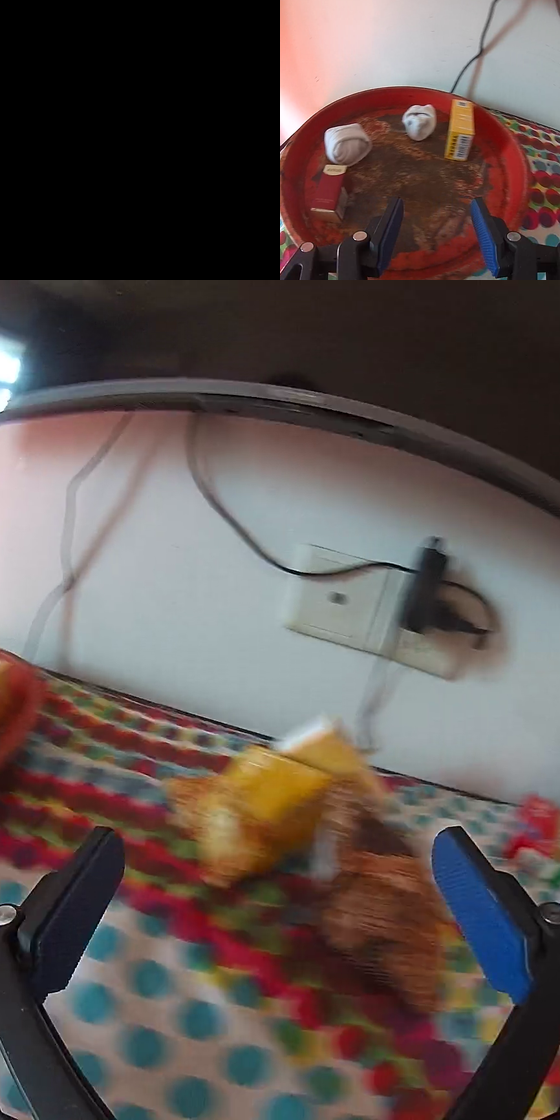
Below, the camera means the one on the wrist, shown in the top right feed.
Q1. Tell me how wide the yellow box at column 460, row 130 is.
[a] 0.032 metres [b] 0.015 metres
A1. [a] 0.032 metres

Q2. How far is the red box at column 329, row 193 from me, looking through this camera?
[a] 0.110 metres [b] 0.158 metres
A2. [b] 0.158 metres

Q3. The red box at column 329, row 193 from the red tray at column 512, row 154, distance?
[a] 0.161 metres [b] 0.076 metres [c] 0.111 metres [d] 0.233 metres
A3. [d] 0.233 metres

